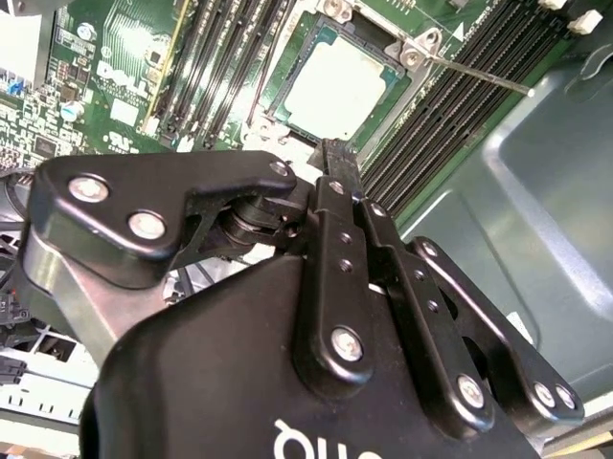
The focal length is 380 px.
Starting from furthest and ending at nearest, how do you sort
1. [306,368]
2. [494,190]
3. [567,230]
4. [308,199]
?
[494,190]
[567,230]
[308,199]
[306,368]

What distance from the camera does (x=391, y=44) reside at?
0.620ft

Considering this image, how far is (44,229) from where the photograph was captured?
0.069 metres

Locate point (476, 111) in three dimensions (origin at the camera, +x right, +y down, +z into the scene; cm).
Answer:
(9.7, -6.6, 21.2)

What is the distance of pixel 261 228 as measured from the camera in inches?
4.71

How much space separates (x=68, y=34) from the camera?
18.8 cm

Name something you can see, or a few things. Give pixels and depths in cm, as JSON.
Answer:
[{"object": "retaining lever", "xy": [504, 83], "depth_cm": 14.3}]

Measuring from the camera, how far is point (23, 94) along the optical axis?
0.676ft

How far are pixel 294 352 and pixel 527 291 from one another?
13.5 centimetres

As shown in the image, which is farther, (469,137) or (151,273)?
(469,137)

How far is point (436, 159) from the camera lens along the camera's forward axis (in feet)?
0.757

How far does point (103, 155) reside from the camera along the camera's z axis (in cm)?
8.0

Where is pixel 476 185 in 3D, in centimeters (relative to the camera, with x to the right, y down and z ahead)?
(9.9, -2.5, 21.7)

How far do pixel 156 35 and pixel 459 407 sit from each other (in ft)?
0.668

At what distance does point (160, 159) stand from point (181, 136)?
0.125m

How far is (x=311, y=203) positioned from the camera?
0.122 m

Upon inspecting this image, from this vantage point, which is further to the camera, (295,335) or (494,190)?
(494,190)
